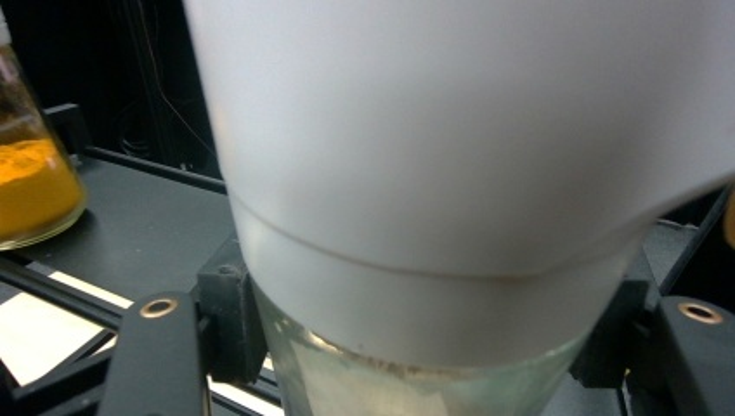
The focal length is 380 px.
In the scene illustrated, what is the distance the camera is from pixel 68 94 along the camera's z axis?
134.4cm

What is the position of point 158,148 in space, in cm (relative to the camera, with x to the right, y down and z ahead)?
(-88.3, -25.2, 159.1)

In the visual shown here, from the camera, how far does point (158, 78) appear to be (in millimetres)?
1480

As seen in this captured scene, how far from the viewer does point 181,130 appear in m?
1.637

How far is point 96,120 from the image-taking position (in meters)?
1.463

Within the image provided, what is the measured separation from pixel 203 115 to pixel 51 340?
1.331 m

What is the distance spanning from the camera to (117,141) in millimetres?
1566

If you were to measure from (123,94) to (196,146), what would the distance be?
1.110 ft

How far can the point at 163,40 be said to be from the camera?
1433 mm

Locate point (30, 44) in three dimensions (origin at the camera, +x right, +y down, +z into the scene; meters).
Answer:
(-1.082, -0.526, 1.207)

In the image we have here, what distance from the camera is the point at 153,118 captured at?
1.522m

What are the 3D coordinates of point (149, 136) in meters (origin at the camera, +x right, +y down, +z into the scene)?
(-0.914, -0.302, 1.579)

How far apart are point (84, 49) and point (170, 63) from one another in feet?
0.915

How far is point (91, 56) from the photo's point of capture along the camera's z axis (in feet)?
4.544

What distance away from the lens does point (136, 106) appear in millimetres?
1531
